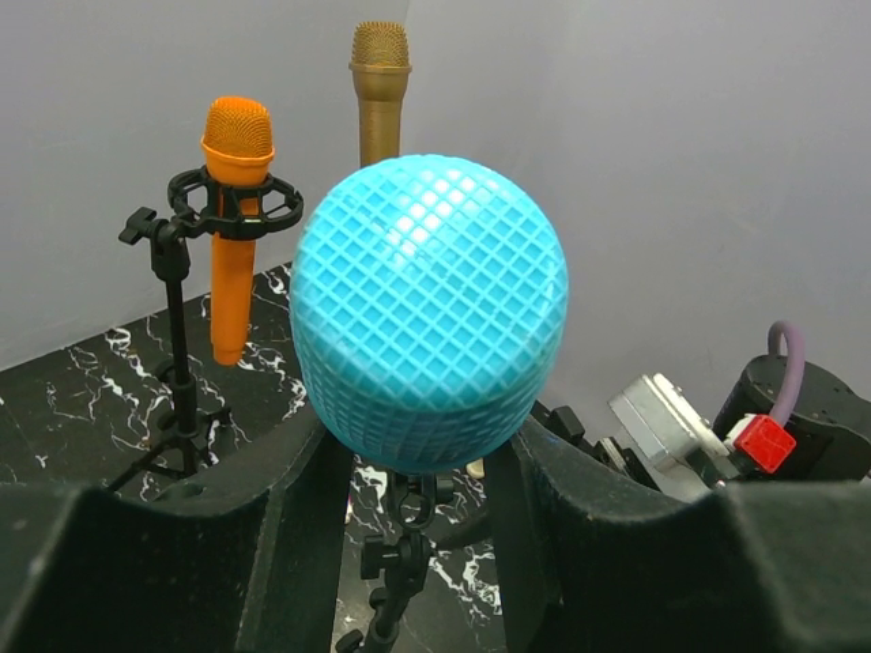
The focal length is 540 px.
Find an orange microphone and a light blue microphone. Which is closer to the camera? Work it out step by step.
Orange microphone: pixel (237, 136), depth: about 35.9 cm
Light blue microphone: pixel (430, 275), depth: about 6.7 cm
Compare the depths: 6.7 < 35.9
Answer: light blue microphone
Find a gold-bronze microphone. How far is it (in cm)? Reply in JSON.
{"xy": [379, 67], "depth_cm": 40.6}
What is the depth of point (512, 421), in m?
0.08
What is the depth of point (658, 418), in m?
0.24
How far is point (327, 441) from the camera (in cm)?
9.8
